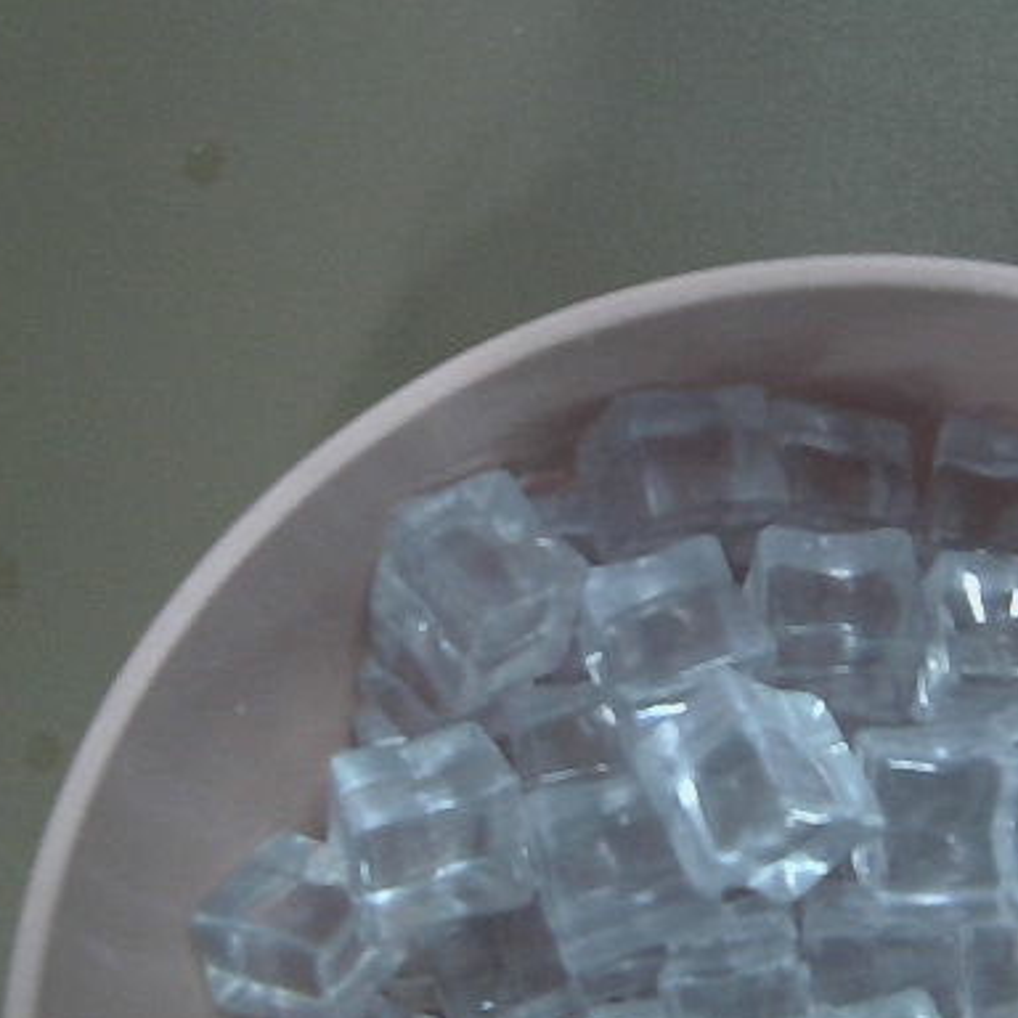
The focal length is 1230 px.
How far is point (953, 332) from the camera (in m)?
0.155
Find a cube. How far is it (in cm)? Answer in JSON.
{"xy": [746, 767], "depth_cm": 16.4}
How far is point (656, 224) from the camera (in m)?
0.238
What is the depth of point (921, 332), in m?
0.157
